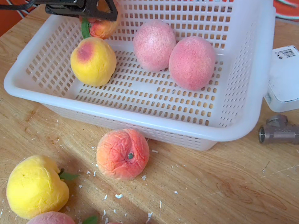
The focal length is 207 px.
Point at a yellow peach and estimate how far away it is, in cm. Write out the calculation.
Pixel: (93, 62)
Edge pixels: (79, 80), (108, 44)
Span in the image = sqrt((108 - 79)^2 + (80 - 44)^2) = 46 px
Real span ≈ 8.0 cm
Depth = focal length * real span / span in the image = 207 * 8.0 / 46 = 36.0 cm
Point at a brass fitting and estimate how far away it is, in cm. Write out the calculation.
Pixel: (280, 130)
Edge pixels: (281, 143), (281, 114)
Span in the image = 143 - 114 = 29 px
Real span ≈ 3.7 cm
Depth = focal length * real span / span in the image = 207 * 3.7 / 29 = 26.4 cm
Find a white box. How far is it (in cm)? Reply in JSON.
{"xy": [293, 79], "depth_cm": 31.3}
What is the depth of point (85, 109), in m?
0.25
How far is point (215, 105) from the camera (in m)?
0.34
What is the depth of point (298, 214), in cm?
24.7
